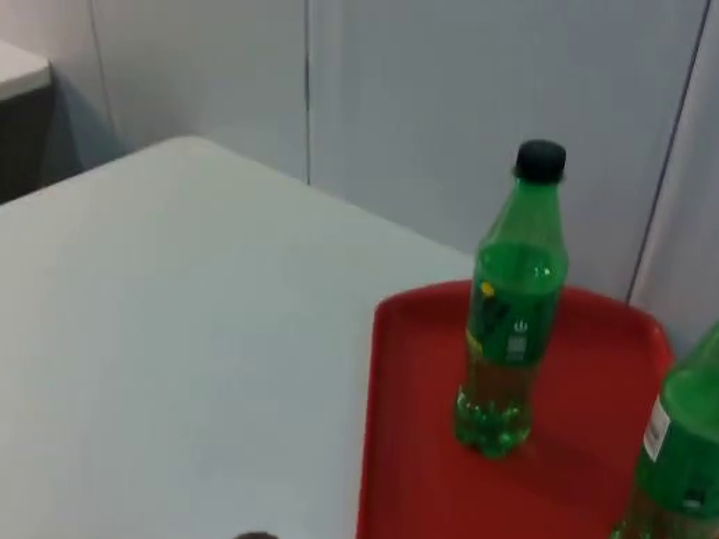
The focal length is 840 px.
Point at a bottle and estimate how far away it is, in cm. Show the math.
Location: (522, 256)
Endpoints: (472, 289), (555, 306)
Span in pixels = sqrt((555 - 472)^2 + (306 - 289)^2) = 85 px
Actual span ≈ 5.5 cm
Depth = focal length * actual span / span in pixels = 840 * 5.5 / 85 = 54.4 cm
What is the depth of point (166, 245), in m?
0.895
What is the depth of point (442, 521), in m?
0.601
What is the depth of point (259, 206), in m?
0.961
